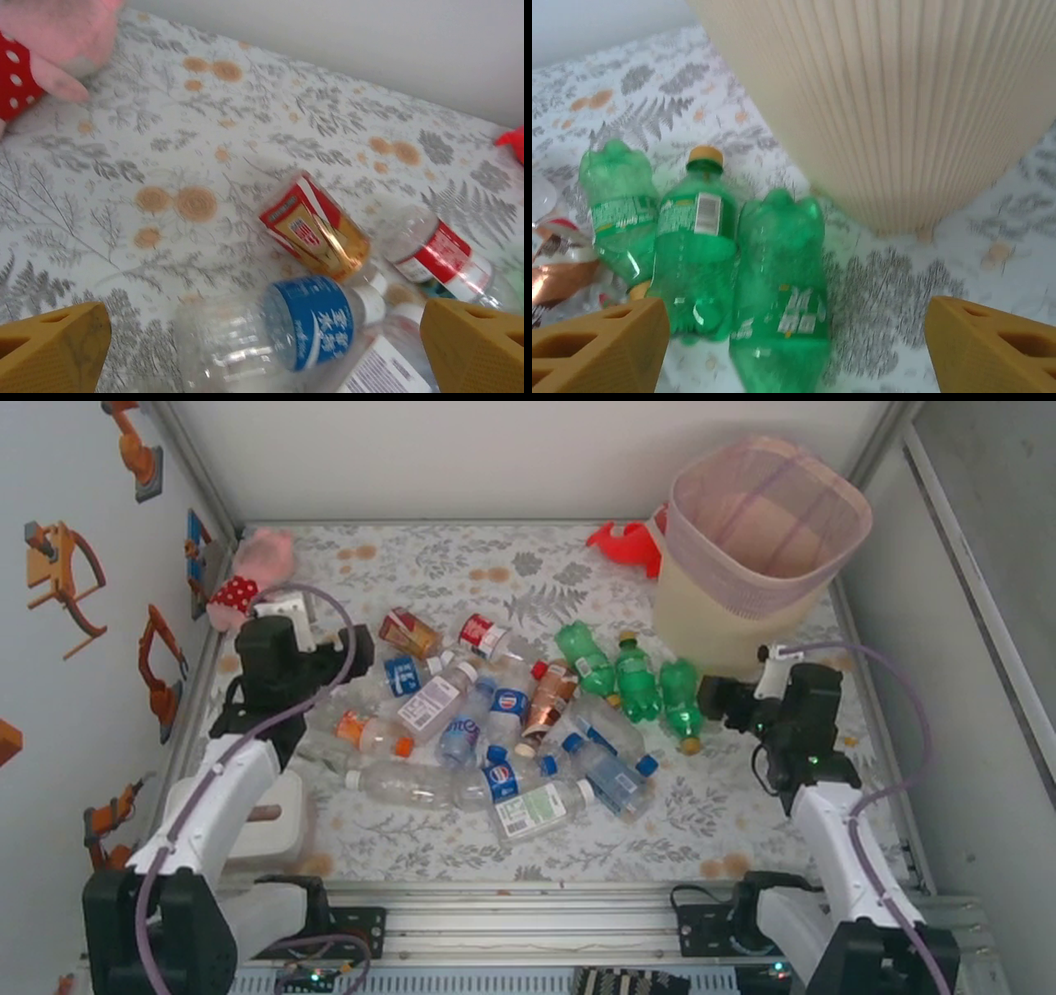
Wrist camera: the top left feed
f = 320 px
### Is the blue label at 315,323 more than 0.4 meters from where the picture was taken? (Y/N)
N

